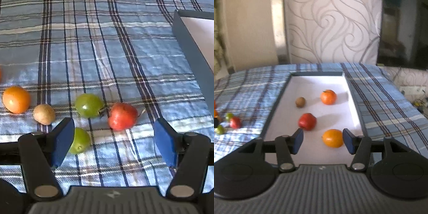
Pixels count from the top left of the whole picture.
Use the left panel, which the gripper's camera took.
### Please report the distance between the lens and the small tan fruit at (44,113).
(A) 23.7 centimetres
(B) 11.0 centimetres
A

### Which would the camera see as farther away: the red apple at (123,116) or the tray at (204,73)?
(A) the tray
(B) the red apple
A

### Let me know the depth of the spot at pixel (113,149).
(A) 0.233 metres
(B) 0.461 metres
A

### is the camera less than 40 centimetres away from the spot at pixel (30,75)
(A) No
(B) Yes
B

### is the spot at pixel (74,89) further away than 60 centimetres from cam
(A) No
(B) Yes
A

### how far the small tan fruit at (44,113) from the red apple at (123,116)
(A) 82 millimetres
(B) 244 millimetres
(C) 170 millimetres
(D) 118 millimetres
A

